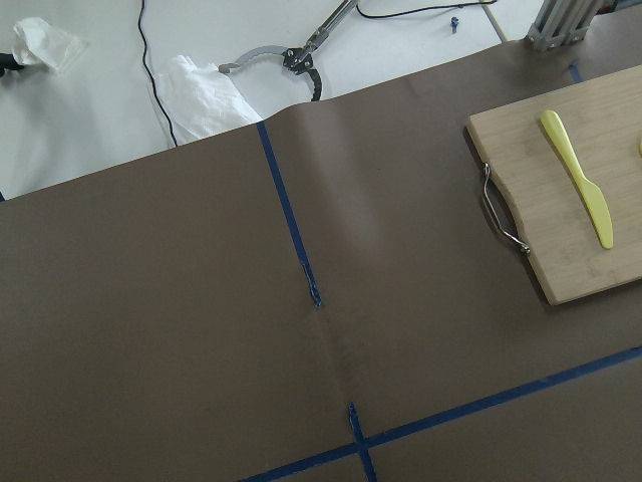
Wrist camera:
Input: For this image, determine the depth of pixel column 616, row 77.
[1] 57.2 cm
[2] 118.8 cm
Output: [1]
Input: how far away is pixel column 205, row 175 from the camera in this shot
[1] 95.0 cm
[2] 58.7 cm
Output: [2]
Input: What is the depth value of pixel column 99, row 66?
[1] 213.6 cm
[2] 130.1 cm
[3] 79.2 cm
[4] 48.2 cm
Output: [3]
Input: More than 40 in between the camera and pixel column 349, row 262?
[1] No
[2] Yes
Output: [1]
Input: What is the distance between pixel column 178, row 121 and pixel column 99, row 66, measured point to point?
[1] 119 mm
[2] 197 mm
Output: [2]
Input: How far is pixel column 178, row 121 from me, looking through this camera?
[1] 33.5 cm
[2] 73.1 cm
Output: [2]
